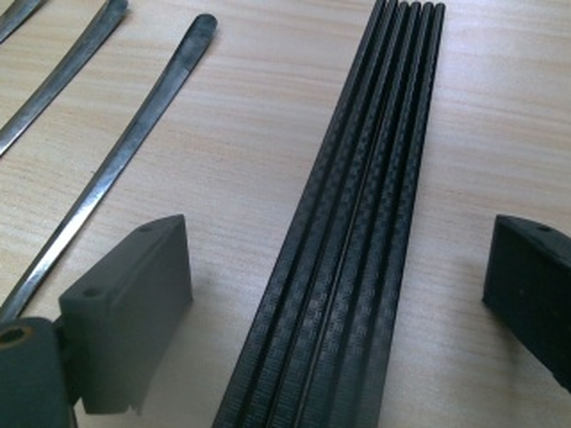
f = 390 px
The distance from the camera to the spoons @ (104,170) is 13 cm.
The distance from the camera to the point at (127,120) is 14 cm.
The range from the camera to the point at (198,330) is 10 cm.
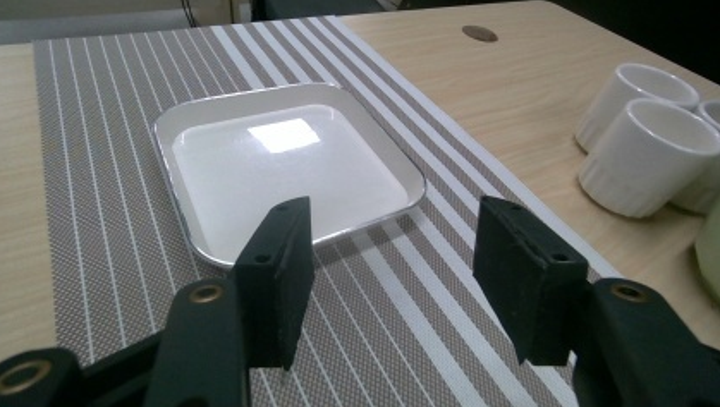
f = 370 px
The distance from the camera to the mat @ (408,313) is 20 cm.
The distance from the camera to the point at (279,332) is 7 cm.
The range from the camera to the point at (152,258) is 20 cm.
